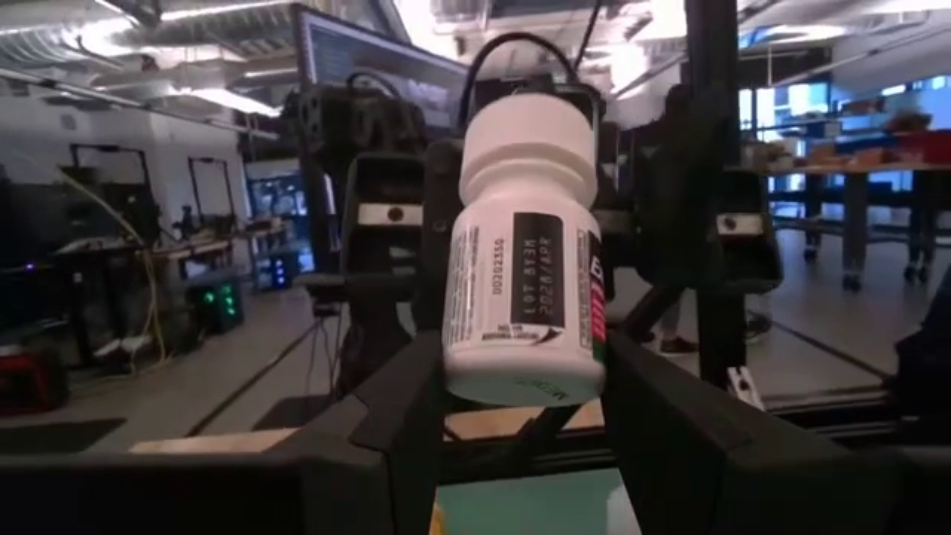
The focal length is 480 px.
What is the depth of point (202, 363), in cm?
392.1
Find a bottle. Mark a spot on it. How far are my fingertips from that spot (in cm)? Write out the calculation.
Where the fingertips would meet: at (524, 356), depth ≈ 11.0 cm
Bottle: at (526, 318), depth ≈ 9.4 cm
Ahead = object depth - fingertip depth = 9.4 - 11.0 = -1.6 cm
Right of the fingertips ≈ -0.1 cm
Down from the fingertips ≈ -1.0 cm
Straight-line distance = √(ahead² + right² + down²) = √((-1.6)² + (-0.1)² + (-1.0)²) = 1.9 cm
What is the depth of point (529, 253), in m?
0.102
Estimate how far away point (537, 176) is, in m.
0.117
